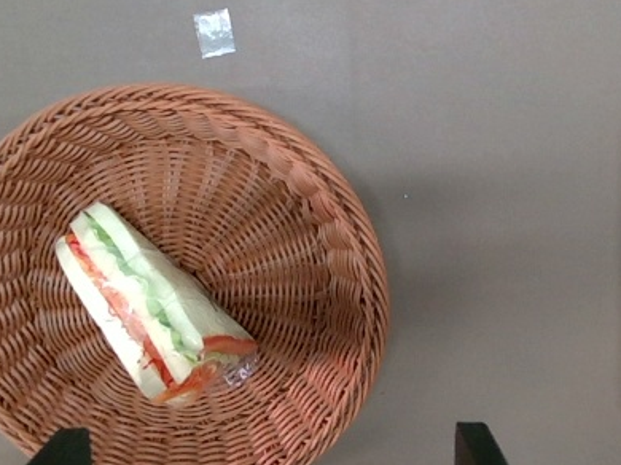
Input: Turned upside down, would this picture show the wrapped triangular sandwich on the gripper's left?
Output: no
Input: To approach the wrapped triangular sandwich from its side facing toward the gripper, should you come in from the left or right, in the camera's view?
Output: right
